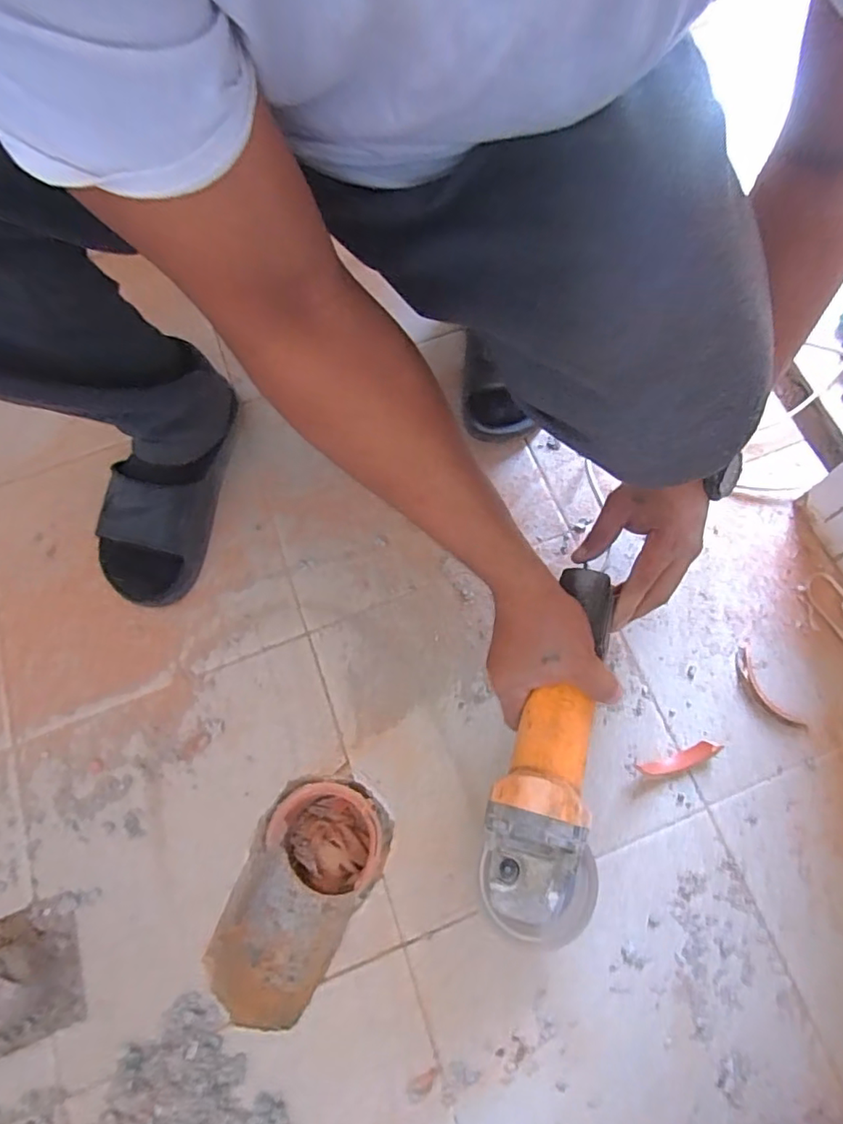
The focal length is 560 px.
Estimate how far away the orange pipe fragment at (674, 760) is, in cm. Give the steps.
Edge pixels: (641, 775), (720, 745)
True size ≈ 7.8 cm
Size in the image = √((720 − 641)² + (775 − 745)²) = 85 px
Distance = focal length × true size / size in the image = 560 × 7.8 / 85 = 51.4 cm
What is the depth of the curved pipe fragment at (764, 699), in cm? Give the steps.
Edge pixels: (739, 646), (805, 729)
True size ≈ 10.1 cm
Size in the image = √((805 − 739)² + (729 − 646)²) = 106 px
Distance = focal length × true size / size in the image = 560 × 10.1 / 106 = 53.4 cm
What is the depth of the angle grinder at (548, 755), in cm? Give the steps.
Edge pixels: (567, 567), (543, 947)
True size ≈ 29.0 cm
Size in the image = √((567 − 543)² + (947 − 567)²) = 381 px
Distance = focal length × true size / size in the image = 560 × 29.0 / 381 = 42.6 cm
